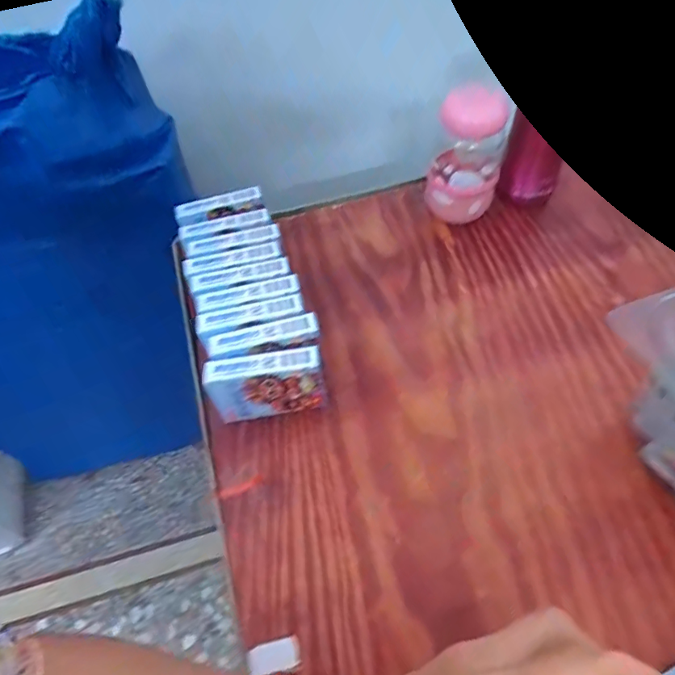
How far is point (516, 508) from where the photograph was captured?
1.198ft

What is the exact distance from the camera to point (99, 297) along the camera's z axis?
76.9 centimetres

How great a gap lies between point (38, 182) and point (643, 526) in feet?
2.027

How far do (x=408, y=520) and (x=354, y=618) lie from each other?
0.255 ft

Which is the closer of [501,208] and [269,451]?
[269,451]

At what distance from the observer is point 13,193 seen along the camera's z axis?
0.483 metres

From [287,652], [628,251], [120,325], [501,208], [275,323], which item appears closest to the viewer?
[287,652]

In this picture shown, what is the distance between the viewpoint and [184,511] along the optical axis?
1028 mm

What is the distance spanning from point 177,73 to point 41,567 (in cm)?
97.4

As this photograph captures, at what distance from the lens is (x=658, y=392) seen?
32.4 cm

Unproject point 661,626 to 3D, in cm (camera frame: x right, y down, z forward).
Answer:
(21.4, 19.1, 31.2)

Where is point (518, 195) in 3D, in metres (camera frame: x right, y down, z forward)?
(0.214, -0.167, 0.560)

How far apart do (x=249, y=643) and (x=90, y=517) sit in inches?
33.76

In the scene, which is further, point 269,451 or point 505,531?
point 269,451

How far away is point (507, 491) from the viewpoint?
373 mm

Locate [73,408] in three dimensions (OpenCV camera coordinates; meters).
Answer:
(-0.562, 0.152, 1.008)

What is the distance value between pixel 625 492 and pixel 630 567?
5.4 cm

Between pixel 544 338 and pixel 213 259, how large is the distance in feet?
1.072

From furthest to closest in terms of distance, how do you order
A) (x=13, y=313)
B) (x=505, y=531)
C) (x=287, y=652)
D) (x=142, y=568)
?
1. (x=142, y=568)
2. (x=13, y=313)
3. (x=505, y=531)
4. (x=287, y=652)

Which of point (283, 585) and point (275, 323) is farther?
point (275, 323)

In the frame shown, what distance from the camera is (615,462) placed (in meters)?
0.379

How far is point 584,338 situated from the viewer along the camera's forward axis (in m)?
0.451

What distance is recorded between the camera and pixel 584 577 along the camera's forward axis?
13.21 inches
